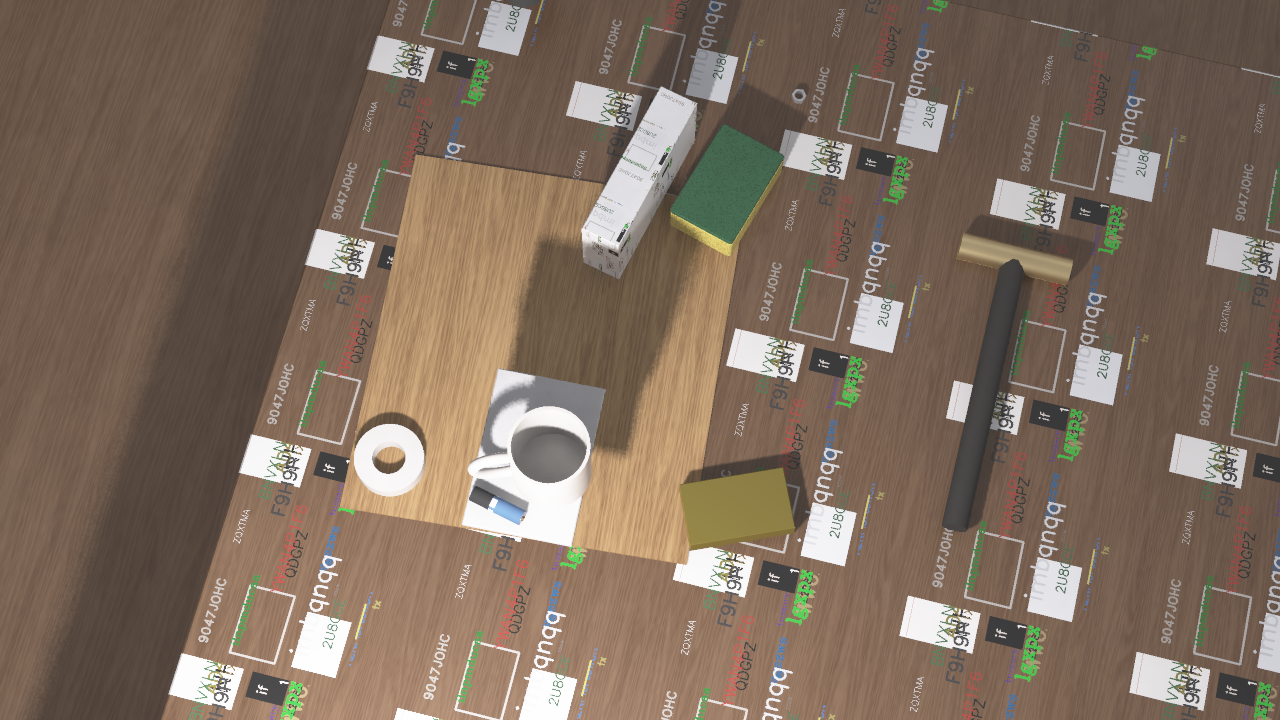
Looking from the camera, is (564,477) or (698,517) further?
(698,517)

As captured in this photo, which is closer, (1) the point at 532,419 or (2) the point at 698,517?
(1) the point at 532,419

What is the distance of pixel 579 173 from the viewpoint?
2.113 metres

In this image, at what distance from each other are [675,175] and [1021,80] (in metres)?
0.370

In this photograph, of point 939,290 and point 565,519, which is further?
point 939,290

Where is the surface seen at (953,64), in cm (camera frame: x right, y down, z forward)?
(32.1, -30.2, 215.1)

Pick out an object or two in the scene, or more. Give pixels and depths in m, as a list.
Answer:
- box (639, 182): 2.007 m
- hammer (992, 357): 2.030 m

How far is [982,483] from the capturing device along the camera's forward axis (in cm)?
201.8

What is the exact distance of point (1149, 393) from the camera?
204.6 centimetres

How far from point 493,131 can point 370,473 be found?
0.378 meters

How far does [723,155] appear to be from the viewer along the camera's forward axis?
2.073 metres

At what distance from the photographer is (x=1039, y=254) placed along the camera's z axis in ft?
6.767

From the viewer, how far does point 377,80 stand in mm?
2143

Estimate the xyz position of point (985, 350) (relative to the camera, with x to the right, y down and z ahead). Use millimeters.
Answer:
(334, -9, 2036)

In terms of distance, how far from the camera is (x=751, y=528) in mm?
1975

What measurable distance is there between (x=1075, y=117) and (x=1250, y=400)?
335mm

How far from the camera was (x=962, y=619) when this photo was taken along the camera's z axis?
1.979 meters

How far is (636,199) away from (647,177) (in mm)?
25
